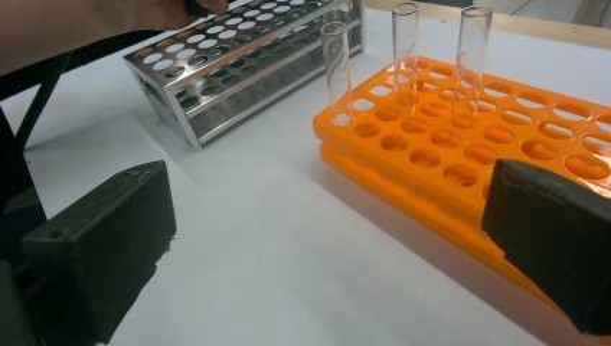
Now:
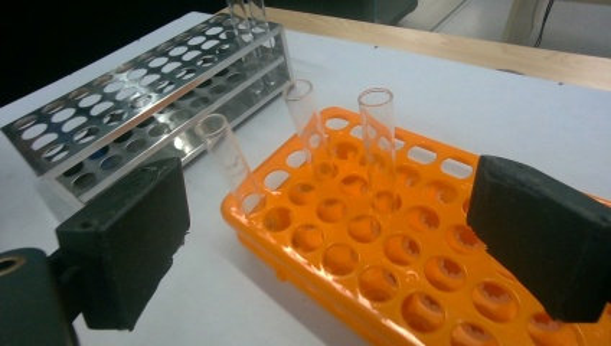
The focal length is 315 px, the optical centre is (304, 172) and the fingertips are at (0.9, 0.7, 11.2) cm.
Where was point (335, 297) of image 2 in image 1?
[419, 185]
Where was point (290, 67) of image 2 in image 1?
[363, 31]
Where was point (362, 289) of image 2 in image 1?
[445, 176]
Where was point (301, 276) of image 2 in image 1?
[386, 176]
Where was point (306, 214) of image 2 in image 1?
[391, 127]
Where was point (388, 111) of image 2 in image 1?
[482, 25]
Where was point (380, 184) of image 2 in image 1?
[459, 110]
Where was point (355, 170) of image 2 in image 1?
[435, 100]
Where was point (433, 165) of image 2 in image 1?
[508, 98]
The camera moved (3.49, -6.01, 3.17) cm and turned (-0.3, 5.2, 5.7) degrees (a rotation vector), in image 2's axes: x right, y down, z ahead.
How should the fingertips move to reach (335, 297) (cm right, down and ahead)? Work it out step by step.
In image 1: (419, 185)
Lens distortion: small
Without the rotation = (419, 185) rotated by (0.3, -5.2, -5.7) degrees = (388, 173)
Shift in y = 173 - 297 = -124 px
Pixels from centre = 173 - 172 = 1 px
Depth = (focal length × move down - pixels from centre × move ahead) / shift = (315 × (-6.01) - 1 × 3.17) / (-124) = (-1893.15 - 3.17) / (-124) = -1896.32 / (-124) = 15.3 cm
Right of the camera = (x - centre x) × depth / focal length = (335 - 304) × 15.3 / 315 = 1.5 cm
Down from the camera = (y - centre y) × depth / focal length = (297 - 172) × 15.3 / 315 = 6.1 cm
From the fingertips = (right, down, depth) - fingertips = (1.5, 6.1, 15.3) - (0.9, 0.7, 11.2) = (0.6, 5.4, 4.1) cm
Between the fingers? no
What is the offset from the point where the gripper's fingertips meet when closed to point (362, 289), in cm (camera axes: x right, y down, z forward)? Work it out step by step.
In image 1: (445, 176)
Lens distortion: small
Without the rotation = (445, 176) rotated by (0.3, -5.2, -5.7) degrees = (412, 162)
Shift in y = 162 - 289 = -127 px
Pixels from centre = 162 - 172 = -10 px
Depth = (focal length × move down - pixels from centre × move ahead) / shift = (315 × (-6.01) - (-10) × 3.17) / (-127) = (-1893.15 - (-31.7)) / (-127) = -1861.45 / (-127) = 14.7 cm
Right of the camera = (x - centre x) × depth / focal length = (362 - 304) × 14.7 / 315 = 2.7 cm
Down from the camera = (y - centre y) × depth / focal length = (289 - 172) × 14.7 / 315 = 5.5 cm
From the fingertips = (right, down, depth) - fingertips = (2.7, 5.5, 14.7) - (0.9, 0.7, 11.2) = (1.8, 4.8, 3.5) cm
Between the fingers? no
